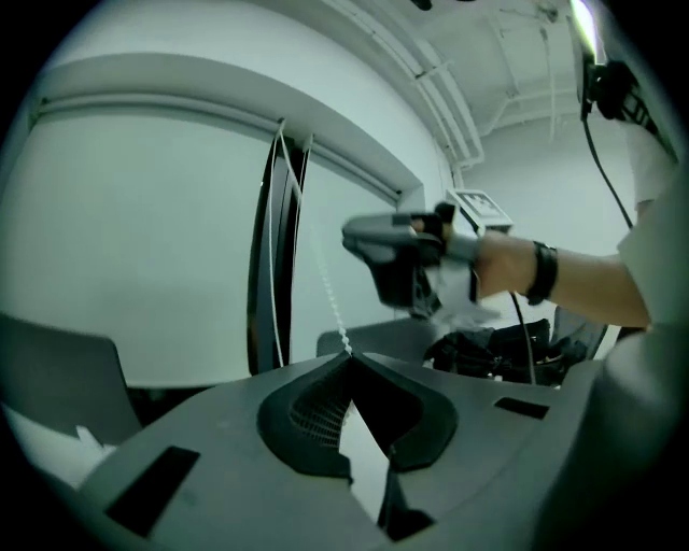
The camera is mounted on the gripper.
### Can you tell how far the surface at (353, 131) is from the camera, in cm? Leave out the unit.
57.3

### Tell me how far into the scene the surface at (329, 145) sits, measured from the camera. Measure in cm. Leave out the unit.
65.5

### Depth check: which is nearer the camera, the surface at (220, 343) or the surface at (282, 203)?
surface at (220, 343)

### Please tell me the depth of the surface at (291, 179) as seen from the camera. Measure in cm. Leave out the unit.
64.5

### More than 11 cm between the camera and the surface at (426, 253)? Return a boolean.
True

### Does the surface at (215, 311) sit beyond the 24 cm mark from the camera? Return a boolean.
True

